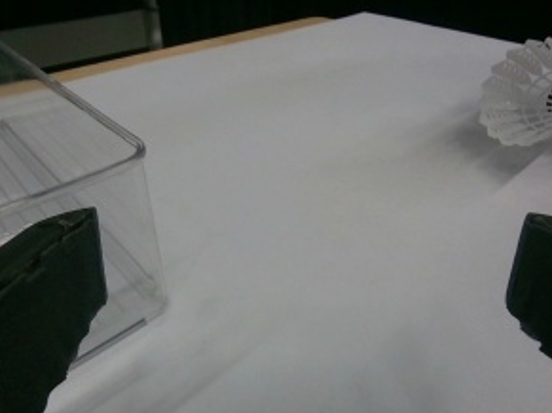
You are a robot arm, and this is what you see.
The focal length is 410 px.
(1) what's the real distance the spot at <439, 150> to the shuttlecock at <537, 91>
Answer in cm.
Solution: I get 7.0 cm.
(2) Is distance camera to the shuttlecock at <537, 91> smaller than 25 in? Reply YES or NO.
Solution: YES
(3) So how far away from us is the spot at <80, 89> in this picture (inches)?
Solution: Close to 15.3 in.
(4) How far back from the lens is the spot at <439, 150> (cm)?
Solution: Estimated at 30.7 cm.
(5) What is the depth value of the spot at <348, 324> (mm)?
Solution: The spot at <348, 324> sits about 179 mm away.
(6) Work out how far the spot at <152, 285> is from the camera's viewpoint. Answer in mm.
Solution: 168 mm, roughly.
